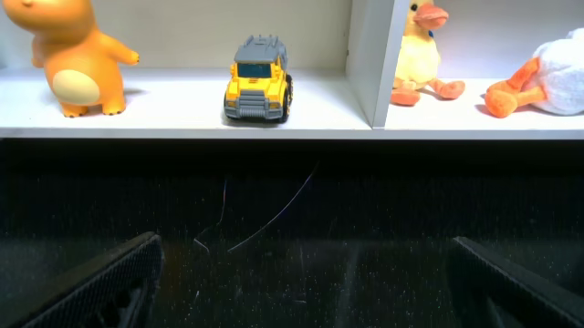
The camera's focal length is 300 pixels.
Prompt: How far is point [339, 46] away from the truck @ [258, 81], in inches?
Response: 8.5

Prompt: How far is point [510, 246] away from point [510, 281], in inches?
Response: 11.2

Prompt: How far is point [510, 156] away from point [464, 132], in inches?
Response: 8.2

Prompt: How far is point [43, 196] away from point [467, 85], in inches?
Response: 22.0

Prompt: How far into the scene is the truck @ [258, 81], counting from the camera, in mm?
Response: 275

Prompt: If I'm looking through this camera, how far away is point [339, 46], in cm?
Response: 43.4

